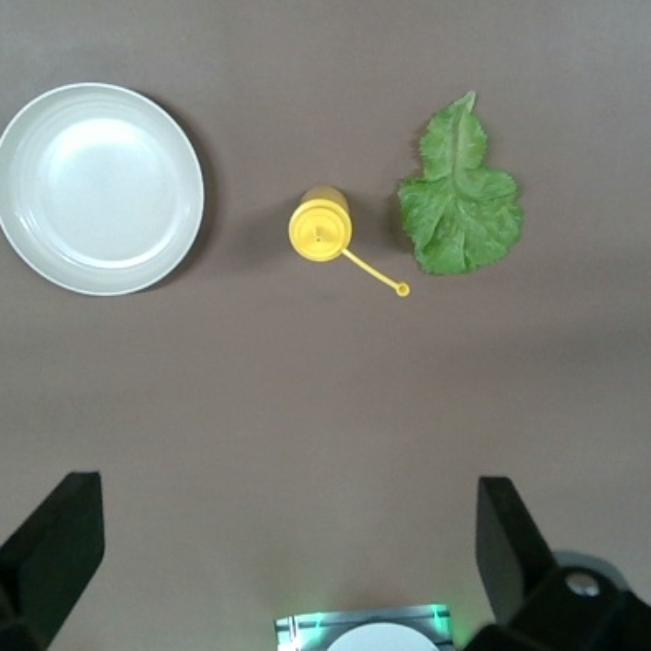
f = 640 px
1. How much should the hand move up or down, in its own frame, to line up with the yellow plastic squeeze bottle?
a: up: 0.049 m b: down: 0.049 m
a: up: 0.049 m
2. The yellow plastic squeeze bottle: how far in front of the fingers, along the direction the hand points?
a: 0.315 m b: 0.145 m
a: 0.315 m
